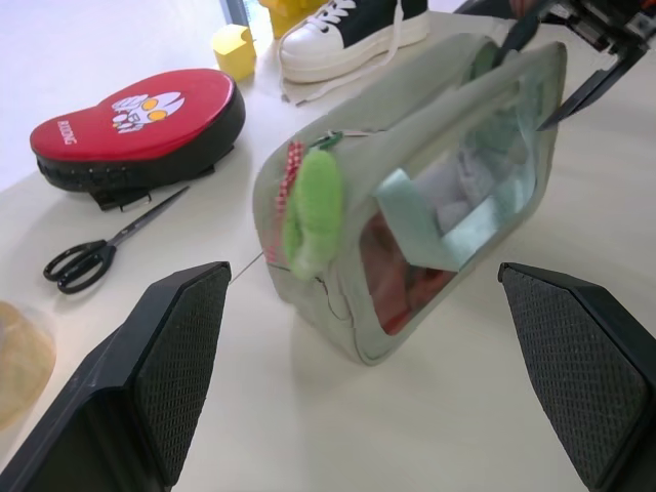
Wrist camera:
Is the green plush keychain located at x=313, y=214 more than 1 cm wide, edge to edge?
Yes.
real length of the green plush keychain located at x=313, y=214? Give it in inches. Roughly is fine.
3 in.
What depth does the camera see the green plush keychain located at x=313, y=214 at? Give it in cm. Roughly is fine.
19 cm.
